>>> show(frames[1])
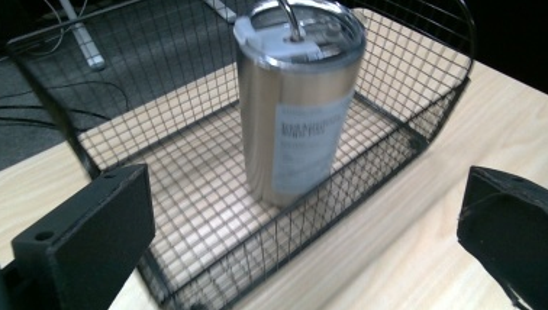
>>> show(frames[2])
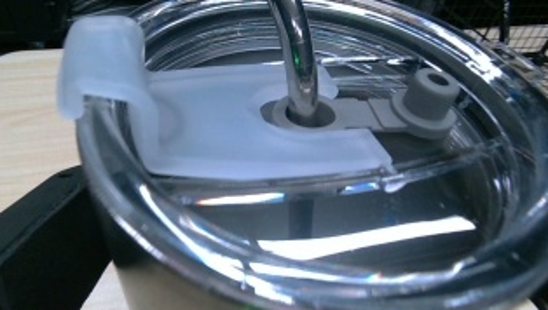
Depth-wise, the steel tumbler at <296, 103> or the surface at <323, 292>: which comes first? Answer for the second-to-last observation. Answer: steel tumbler at <296, 103>
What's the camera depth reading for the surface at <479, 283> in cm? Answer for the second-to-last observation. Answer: 28.1
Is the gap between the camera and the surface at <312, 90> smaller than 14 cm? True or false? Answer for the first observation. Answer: false
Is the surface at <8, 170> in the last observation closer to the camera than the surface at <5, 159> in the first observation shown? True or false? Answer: true
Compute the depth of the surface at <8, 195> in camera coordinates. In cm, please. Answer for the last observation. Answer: 24.6
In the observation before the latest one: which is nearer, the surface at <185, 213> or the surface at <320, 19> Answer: surface at <320, 19>
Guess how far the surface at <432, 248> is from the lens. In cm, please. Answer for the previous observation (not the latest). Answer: 30.0
